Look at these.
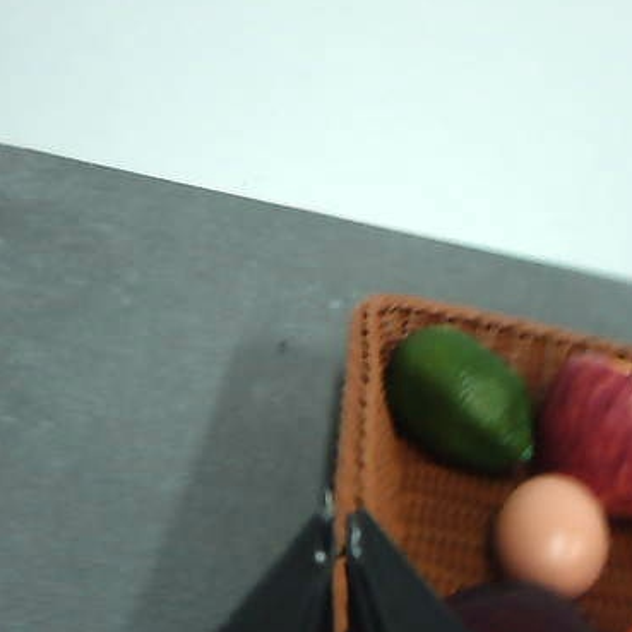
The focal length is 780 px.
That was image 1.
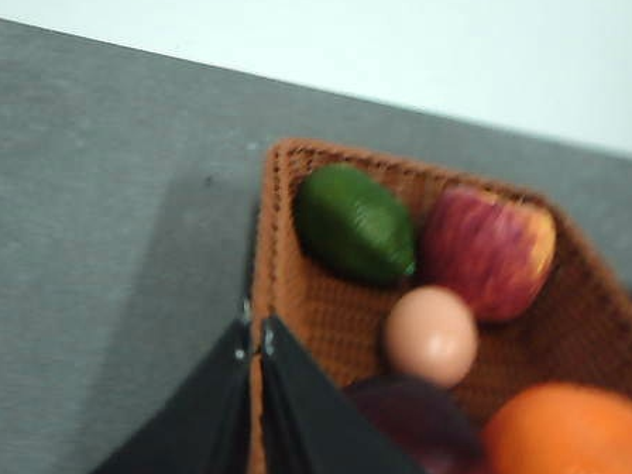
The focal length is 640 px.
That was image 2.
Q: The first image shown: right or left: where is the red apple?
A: Right.
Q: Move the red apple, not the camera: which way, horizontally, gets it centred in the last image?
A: Left.
